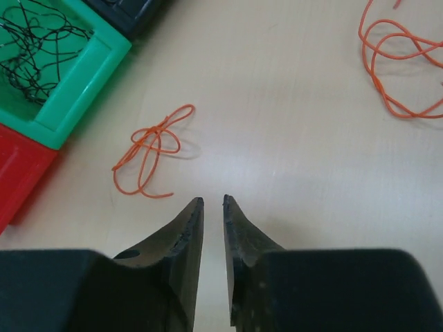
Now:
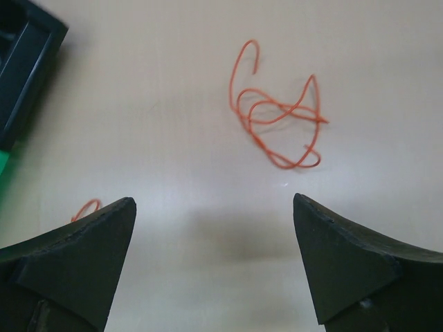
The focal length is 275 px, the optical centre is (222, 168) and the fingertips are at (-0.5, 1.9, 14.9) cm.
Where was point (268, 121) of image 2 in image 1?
[399, 56]
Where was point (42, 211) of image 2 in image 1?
[143, 106]
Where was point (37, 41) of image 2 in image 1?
out of view
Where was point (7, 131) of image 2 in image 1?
[137, 21]
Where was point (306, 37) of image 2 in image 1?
out of view
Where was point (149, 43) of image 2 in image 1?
out of view
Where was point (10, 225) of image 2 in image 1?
[115, 112]
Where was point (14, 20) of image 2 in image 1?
out of view
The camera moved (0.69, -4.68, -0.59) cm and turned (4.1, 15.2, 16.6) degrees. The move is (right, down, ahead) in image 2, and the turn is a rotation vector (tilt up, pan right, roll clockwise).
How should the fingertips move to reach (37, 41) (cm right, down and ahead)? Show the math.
Match in image 1: out of view, so can't triangulate
Estimated depth ~ 22.1 cm
Right of the camera ~ -15.1 cm
Down from the camera ~ -10.3 cm
From the fingertips = (right, down, depth) - fingertips = (-15.1, -10.3, 22.1) - (-0.5, 1.9, 14.9) = (-14.6, -12.2, 7.2) cm
Between the fingers? no
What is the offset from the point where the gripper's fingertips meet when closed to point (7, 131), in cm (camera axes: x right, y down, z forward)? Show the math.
Match in image 1: (137, 21)
Lens distortion: small
Corrected for the turn = (137, 21) rotated by (-4.1, -15.2, -16.6) degrees = (11, 70)
Shift in y = 70 - 131 = -61 px
Pixels from centre = 70 - 168 = -98 px
Depth = (focal length * move down - pixels from centre * move ahead) / shift = (275 * (-4.68) - (-98) * (-0.59)) / (-61) = (-1287 - 57.82) / (-61) = -1344.82 / (-61) = 22.0 cm
Right of the camera ~ -17.5 cm
Down from the camera ~ -3.0 cm
From the fingertips = (right, down, depth) - fingertips = (-17.5, -3.0, 22.0) - (-0.5, 1.9, 14.9) = (-17.0, -4.9, 7.1) cm
Between the fingers? no
